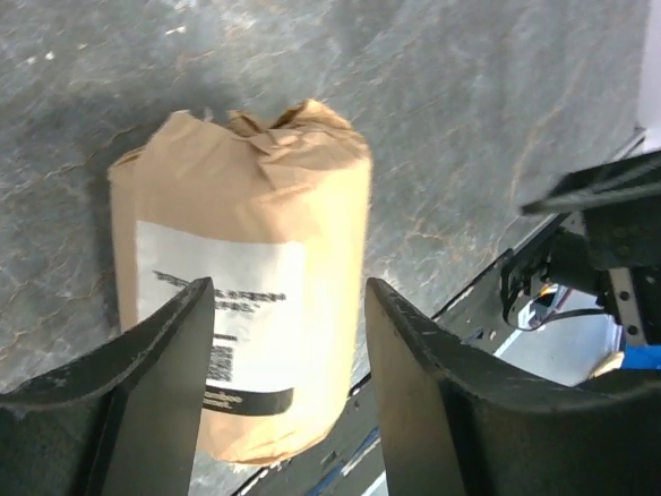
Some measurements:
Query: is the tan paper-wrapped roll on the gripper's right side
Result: No.
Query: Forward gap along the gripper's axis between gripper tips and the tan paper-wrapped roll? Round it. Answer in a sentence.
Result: Looking down the gripper's axis, the fingertips are behind the tan paper-wrapped roll by 3 cm.
